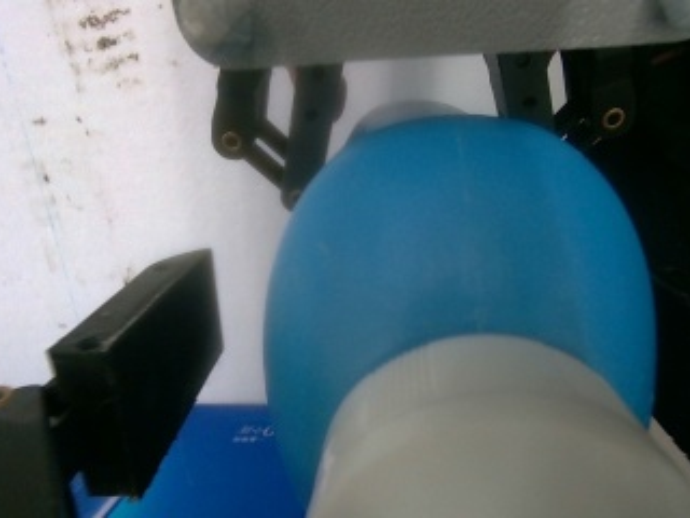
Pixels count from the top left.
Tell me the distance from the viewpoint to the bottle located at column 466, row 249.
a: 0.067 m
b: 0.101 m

a: 0.067 m

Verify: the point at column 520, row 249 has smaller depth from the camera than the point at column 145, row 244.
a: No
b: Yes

b: Yes

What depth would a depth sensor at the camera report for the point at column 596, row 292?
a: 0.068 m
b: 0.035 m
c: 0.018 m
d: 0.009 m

a: 0.068 m

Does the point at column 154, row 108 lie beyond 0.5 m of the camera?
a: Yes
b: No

b: No

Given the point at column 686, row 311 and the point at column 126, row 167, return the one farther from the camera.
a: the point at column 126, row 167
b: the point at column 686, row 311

a: the point at column 126, row 167

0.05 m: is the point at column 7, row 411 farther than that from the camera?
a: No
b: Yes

b: Yes

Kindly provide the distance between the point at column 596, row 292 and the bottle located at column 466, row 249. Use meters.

0.021 m

